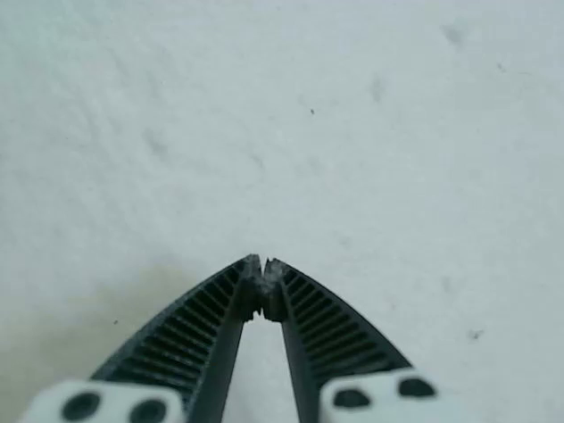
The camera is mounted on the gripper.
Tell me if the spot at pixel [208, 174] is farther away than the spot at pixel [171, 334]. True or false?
True
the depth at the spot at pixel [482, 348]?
It's roughly 0.230 metres from the lens.
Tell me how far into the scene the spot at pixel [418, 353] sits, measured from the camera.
0.222 metres from the camera.
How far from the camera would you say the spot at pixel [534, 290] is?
The camera is 0.245 metres from the spot at pixel [534, 290].
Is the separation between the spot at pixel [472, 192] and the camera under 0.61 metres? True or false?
True
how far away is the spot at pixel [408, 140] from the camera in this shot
0.247 metres or so.
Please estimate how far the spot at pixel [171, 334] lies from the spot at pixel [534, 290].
Roughly 0.230 metres.
